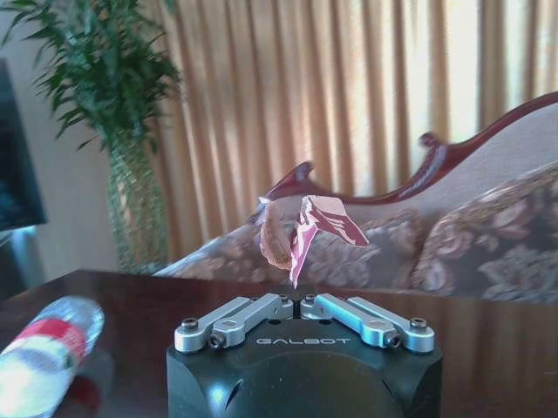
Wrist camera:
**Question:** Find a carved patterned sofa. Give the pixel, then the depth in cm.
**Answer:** (488, 226), 116 cm

